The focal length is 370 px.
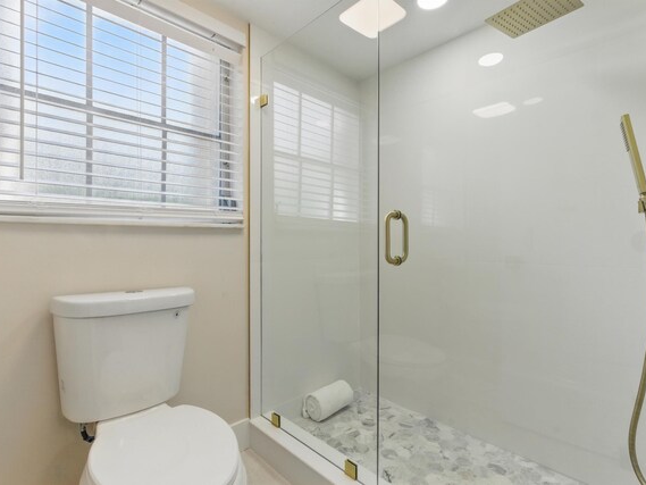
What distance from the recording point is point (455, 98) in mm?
1673

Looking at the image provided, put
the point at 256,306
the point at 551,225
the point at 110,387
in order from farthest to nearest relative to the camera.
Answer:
the point at 256,306, the point at 551,225, the point at 110,387

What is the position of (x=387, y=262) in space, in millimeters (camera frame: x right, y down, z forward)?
(303, 96, 1731)

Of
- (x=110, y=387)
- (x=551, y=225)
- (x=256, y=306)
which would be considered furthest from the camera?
(x=256, y=306)

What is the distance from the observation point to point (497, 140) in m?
1.58

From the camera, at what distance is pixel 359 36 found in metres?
1.70

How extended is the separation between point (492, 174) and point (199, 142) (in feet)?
4.26

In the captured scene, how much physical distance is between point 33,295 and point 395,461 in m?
1.46

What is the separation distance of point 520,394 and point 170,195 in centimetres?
169

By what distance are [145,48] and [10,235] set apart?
0.86 metres

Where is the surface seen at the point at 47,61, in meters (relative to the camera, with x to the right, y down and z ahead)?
(-0.94, -0.61, 1.28)

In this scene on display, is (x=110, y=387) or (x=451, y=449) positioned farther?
(x=451, y=449)

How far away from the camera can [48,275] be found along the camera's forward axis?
4.18 ft

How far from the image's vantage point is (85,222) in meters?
1.33

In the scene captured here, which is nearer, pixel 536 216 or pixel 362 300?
pixel 536 216

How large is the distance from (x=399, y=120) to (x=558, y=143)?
69cm

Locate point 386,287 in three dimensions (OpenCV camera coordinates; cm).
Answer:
(31, 22, 182)

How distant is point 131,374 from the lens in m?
1.25

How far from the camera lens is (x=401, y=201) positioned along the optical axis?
1.77 metres

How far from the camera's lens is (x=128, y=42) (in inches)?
57.4

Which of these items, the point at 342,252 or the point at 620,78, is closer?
the point at 620,78

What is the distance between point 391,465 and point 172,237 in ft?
4.18

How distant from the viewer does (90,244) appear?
1.35 metres
